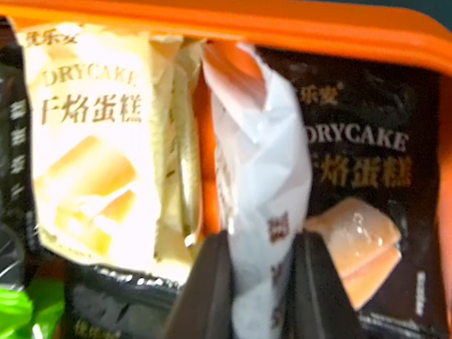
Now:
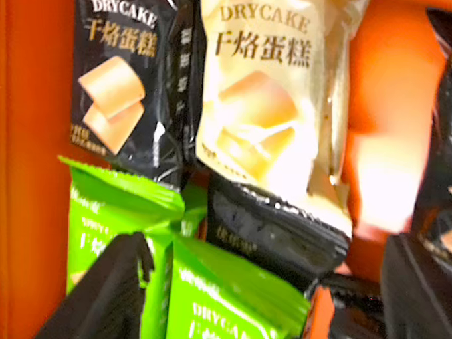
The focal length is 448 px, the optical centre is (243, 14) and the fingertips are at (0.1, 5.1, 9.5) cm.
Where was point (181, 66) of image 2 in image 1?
[14, 144]
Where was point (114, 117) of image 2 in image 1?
out of view
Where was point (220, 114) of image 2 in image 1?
[52, 190]
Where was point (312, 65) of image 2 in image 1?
[145, 119]
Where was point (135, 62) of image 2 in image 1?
out of view
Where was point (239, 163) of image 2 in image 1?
[82, 241]
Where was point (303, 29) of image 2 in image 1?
[132, 83]
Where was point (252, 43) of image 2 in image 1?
[82, 106]
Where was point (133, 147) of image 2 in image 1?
out of view
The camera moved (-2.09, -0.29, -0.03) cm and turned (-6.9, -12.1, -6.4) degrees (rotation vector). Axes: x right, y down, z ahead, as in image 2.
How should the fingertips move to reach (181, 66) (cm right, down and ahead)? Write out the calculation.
Same point in image 1: (14, 144)
Lens distortion: small
Corrected for the turn = (14, 144) rotated by (6.9, 12.1, 6.4) degrees = (118, 61)
Shift in x = 118 - 181 = -63 px
Pixels from centre = 118 - 243 = -125 px
Depth = (focal length * move right - pixels from centre * move ahead) / shift = (448 * (-2.09) - (-125) * (-0.03)) / (-63) = (-936.32 - 3.75) / (-63) = -940.07 / (-63) = 14.9 cm
Right of the camera = (x - centre x) * depth / focal length = (181 - 243) * 14.9 / 448 = -2.1 cm
Down from the camera = (y - centre y) * depth / focal length = (66 - 14) * 14.9 / 448 = 1.7 cm
Offset = (right, down, depth) - fingertips = (-2.1, 1.7, 14.9) - (0.1, 5.1, 9.5) = (-2.2, -3.4, 5.4) cm
Between the fingers? no
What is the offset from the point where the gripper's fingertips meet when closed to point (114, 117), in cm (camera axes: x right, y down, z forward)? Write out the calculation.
Same point in image 1: out of view, so can't triangulate
Depth by eye ~ 15.7 cm
Right of the camera ~ -4.5 cm
Down from the camera ~ 3.4 cm
Offset = (right, down, depth) - fingertips = (-4.5, 3.4, 15.7) - (0.1, 5.1, 9.5) = (-4.6, -1.7, 6.2) cm
Between the fingers? no
